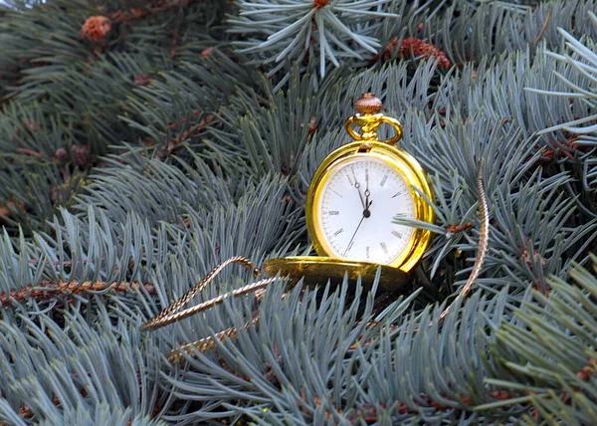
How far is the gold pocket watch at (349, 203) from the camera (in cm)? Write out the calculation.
Opposite edges: (373, 93), (271, 275)
Physical span ~ 7.2 cm
Span in pixels = sqrt((373 - 271)**2 + (275 - 93)**2) = 209 px
Focal length ~ 2080 px
Distance from the camera = focal length * physical span / span in pixels = 2080 * 7.2 / 209 = 71.7 cm
